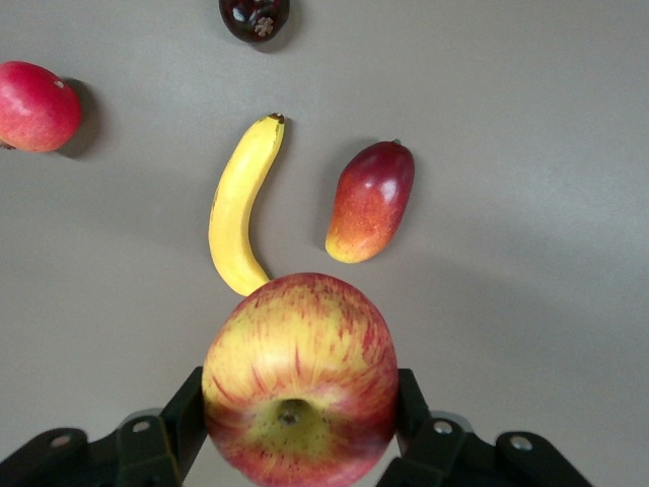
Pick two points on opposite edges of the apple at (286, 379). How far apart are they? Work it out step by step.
True span ≈ 6.5 cm
Edge pixels: (202, 379), (398, 379)
Span in the image = 398 − 202 = 196 px
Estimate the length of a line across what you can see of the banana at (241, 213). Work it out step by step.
True span ≈ 16.4 cm
Edge pixels: (234, 290), (251, 125)
Span in the image = √((251 − 234)² + (290 − 125)²) = 166 px
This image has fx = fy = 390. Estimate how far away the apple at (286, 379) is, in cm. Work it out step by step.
Distance from the camera = focal length × true span ÷ span in the image = 390 × 6.5 ÷ 196 = 12.9 cm
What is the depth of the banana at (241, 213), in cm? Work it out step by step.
Distance from the camera = focal length × true span ÷ span in the image = 390 × 16.4 ÷ 166 = 38.5 cm
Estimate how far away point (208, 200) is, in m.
0.42
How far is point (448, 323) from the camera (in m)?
0.42
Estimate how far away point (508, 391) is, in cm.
43.6
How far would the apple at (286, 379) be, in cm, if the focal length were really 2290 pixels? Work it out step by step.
Distance from the camera = focal length × true span ÷ span in the image = 2290 × 6.5 ÷ 196 = 75.9 cm
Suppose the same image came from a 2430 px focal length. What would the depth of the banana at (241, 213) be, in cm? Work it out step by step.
Distance from the camera = focal length × true span ÷ span in the image = 2430 × 16.4 ÷ 166 = 240.1 cm
